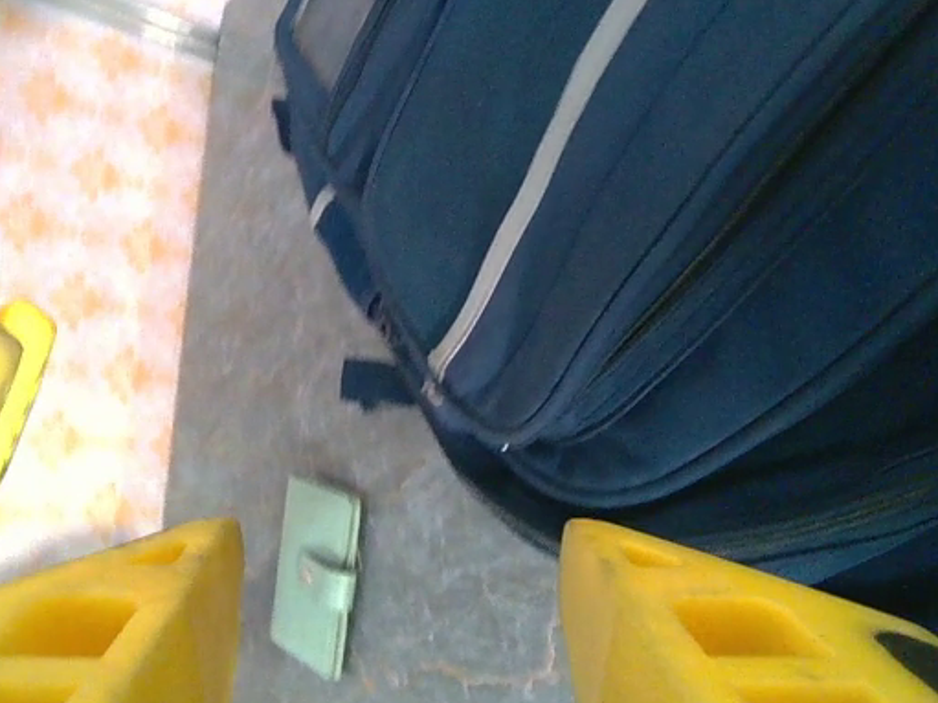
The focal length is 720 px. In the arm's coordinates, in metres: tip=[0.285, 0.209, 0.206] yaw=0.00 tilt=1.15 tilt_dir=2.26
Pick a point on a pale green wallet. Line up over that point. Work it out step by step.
Pale green wallet: at (318, 575)
Where the gripper would land: (855, 542)
Offset right in the image: about -0.326 m
Offset up in the image: about -0.022 m
Image right, in the arm's axes = (cos(yaw), sin(yaw)) = (cos(0.00), sin(0.00)) = (1.000, 0.000)
Image up, in the arm's axes = (-sin(yaw), cos(yaw)) = (0.000, 1.000)
Move = offset right * image right + offset up * image up = -0.326 * (1.000, 0.000) + (-0.022) * (0.000, 1.000) = (-0.326, -0.022) m
New position = tip + move = (0.285, 0.209) + (-0.326, -0.022) = (-0.041, 0.187) m
Length of the move = sqrt((-0.326)^2 + (-0.022)^2) = 0.327 m
Lined up before moving (within 0.02 m)? 0.327 >= 0.02, so no
